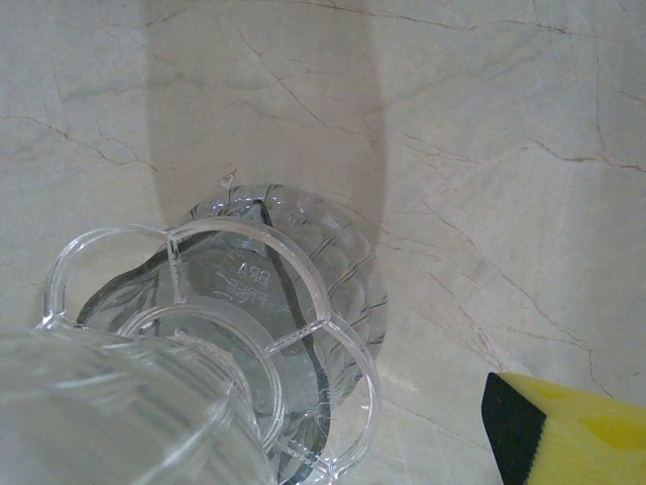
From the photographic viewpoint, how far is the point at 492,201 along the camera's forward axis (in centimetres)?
18.0

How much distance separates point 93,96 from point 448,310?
20.5 centimetres

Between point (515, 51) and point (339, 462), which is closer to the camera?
point (515, 51)

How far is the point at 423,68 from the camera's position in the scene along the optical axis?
0.174 metres

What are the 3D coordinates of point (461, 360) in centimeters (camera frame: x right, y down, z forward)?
(7.1, 5.7, 19.5)

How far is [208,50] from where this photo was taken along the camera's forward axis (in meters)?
0.185

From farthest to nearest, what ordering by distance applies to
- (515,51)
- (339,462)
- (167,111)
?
(339,462), (167,111), (515,51)

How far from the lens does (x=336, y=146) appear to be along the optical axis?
0.185 metres

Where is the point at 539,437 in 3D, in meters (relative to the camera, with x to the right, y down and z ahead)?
(0.040, 0.035, 0.071)

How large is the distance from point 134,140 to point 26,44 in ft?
0.236

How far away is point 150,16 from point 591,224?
0.225 meters

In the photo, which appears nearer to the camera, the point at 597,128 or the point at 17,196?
the point at 597,128

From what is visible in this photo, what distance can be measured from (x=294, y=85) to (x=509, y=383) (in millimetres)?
152

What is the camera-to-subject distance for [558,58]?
166 mm

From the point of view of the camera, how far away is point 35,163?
207 mm

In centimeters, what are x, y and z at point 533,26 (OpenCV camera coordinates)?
(9.1, -9.1, 16.5)

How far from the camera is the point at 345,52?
0.582ft

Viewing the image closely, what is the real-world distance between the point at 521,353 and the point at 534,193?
76 millimetres

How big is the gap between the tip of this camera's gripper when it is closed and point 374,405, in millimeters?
126

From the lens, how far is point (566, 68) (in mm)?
166

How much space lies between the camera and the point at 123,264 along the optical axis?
21.1 cm

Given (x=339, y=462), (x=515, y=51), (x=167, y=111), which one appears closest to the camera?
(x=515, y=51)

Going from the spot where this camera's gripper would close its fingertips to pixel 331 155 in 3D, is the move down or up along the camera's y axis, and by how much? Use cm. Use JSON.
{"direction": "up", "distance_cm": 7.7}

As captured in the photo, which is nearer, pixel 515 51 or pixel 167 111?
pixel 515 51

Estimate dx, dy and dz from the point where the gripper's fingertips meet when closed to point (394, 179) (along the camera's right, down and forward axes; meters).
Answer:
(0.034, -0.065, 0.091)

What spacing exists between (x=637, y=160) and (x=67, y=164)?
0.888 feet

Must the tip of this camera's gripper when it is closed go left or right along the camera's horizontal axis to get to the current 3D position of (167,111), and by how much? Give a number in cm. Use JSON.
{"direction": "left", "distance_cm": 7.6}
